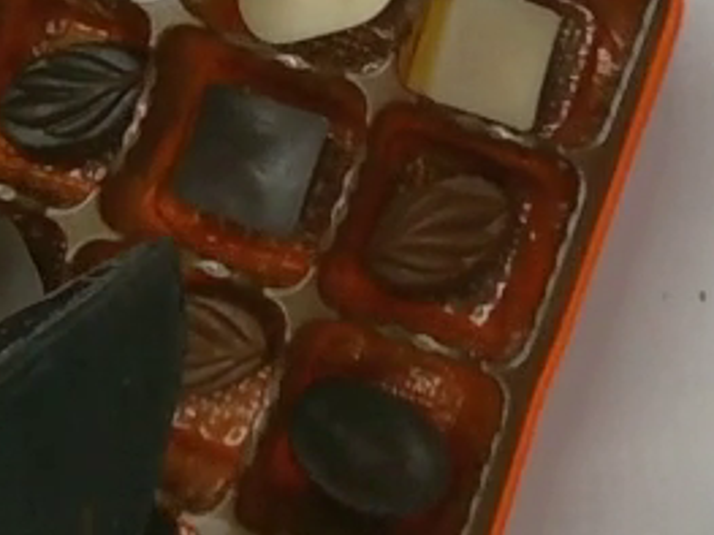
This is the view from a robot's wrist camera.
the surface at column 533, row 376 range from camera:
0.21 m
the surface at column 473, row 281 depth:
0.25 m
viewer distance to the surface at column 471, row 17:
0.24 m
